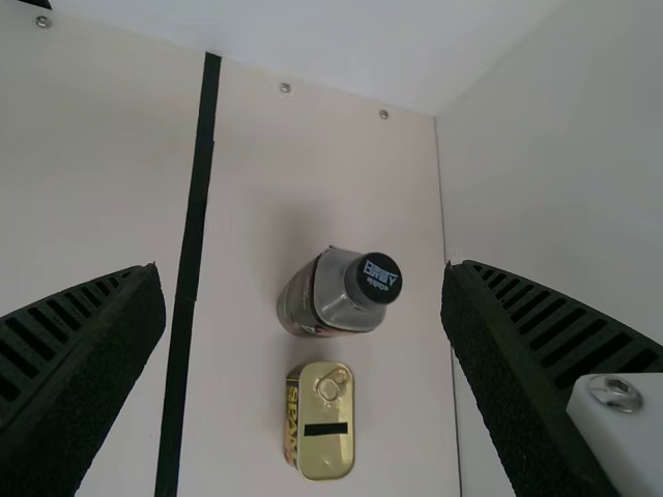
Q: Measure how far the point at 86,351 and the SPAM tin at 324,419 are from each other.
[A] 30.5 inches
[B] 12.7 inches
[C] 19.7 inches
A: B
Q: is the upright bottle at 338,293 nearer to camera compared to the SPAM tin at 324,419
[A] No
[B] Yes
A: B
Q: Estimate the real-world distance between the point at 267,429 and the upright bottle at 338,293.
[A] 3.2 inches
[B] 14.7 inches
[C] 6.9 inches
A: C
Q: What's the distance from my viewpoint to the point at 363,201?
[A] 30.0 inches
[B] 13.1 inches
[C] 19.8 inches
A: C
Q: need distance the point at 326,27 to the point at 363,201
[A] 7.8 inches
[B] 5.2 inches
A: A
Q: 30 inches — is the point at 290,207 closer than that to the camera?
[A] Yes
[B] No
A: A
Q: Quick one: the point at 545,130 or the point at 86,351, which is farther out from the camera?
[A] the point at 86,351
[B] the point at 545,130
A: B
